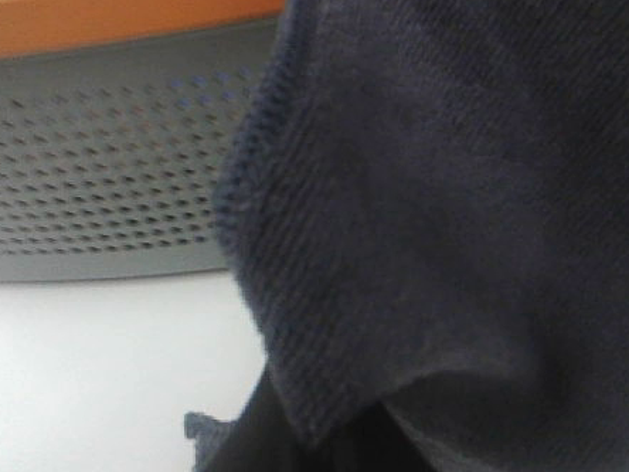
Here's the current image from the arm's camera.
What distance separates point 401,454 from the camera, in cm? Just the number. 8.6
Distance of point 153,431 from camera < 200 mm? no
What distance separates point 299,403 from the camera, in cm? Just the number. 9.2
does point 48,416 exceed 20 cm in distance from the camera yes
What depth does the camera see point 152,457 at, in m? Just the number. 0.307
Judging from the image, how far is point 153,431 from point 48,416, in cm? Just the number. 5.0
